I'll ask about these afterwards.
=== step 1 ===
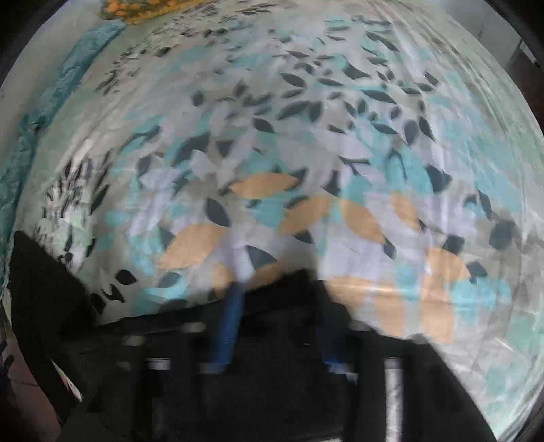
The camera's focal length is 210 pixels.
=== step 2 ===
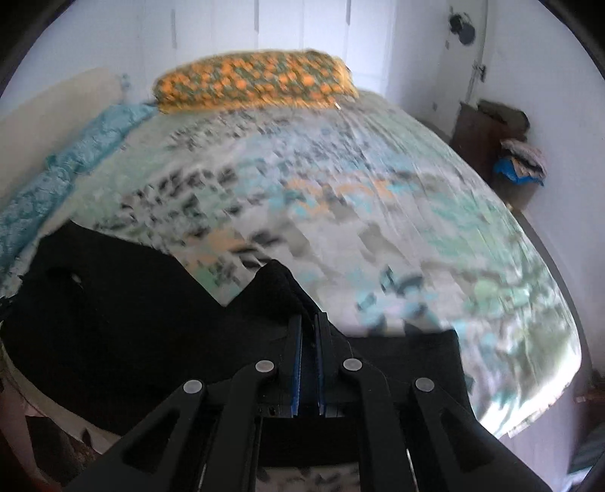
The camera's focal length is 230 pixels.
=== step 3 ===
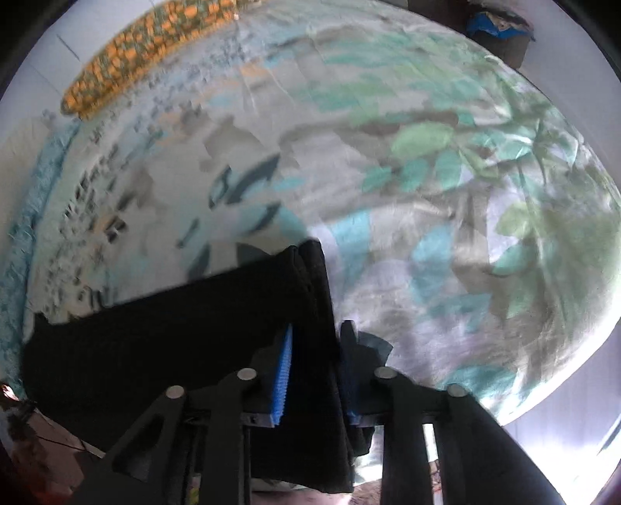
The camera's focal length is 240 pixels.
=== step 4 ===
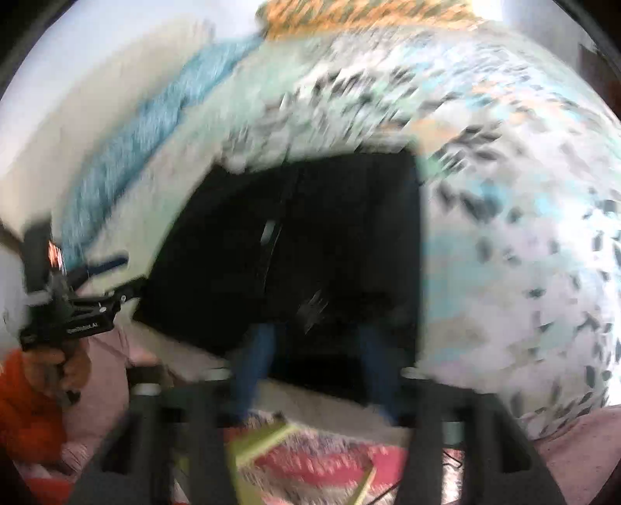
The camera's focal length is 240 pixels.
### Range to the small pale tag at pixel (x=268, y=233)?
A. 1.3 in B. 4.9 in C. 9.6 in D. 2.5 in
C. 9.6 in

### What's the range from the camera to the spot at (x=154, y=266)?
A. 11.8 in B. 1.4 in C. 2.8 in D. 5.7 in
A. 11.8 in

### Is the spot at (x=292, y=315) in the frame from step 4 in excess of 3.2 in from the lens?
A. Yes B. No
A. Yes

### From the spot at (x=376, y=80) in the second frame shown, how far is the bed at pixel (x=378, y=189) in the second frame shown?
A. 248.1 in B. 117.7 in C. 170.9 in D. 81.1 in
D. 81.1 in

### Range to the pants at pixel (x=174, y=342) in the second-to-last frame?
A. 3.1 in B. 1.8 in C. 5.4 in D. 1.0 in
C. 5.4 in

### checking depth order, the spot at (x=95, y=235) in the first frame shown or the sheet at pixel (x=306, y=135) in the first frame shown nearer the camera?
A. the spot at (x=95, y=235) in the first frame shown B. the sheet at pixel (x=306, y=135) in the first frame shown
B. the sheet at pixel (x=306, y=135) in the first frame shown

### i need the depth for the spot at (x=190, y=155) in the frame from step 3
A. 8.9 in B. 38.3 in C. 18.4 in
A. 8.9 in

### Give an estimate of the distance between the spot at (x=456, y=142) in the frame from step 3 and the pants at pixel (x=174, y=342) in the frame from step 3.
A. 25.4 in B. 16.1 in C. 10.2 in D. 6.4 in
C. 10.2 in

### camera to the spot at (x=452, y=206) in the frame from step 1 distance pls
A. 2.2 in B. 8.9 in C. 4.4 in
C. 4.4 in

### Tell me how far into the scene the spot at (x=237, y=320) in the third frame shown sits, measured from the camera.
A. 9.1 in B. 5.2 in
B. 5.2 in

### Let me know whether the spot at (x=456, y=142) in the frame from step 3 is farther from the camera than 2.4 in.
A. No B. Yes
B. Yes

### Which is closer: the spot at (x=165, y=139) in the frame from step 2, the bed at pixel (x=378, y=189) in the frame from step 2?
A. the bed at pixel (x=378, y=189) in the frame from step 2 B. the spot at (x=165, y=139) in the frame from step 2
A. the bed at pixel (x=378, y=189) in the frame from step 2

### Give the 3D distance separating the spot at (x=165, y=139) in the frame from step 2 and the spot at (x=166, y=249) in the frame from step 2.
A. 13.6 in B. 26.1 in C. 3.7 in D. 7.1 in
B. 26.1 in

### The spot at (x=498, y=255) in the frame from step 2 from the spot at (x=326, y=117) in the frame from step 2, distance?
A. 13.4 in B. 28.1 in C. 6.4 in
B. 28.1 in

